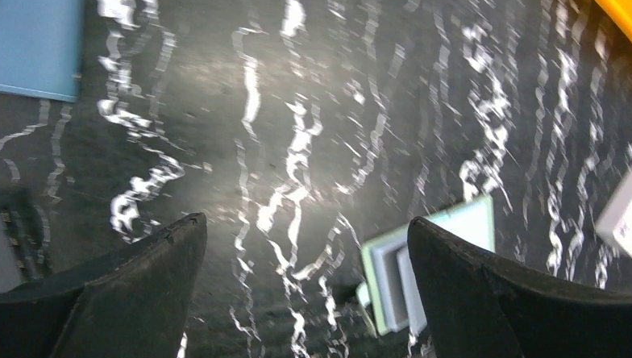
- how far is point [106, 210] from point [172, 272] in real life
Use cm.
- Around 17.2 cm, point to point.
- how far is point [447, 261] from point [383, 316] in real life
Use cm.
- Around 27.8 cm, point to point.
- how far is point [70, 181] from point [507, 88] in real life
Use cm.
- Around 39.9 cm, point to point.
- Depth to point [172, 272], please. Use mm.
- It's roughly 110 mm from the lens.
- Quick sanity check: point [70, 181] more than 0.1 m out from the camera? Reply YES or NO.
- YES
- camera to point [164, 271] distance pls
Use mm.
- The camera is 105 mm from point [164, 271].
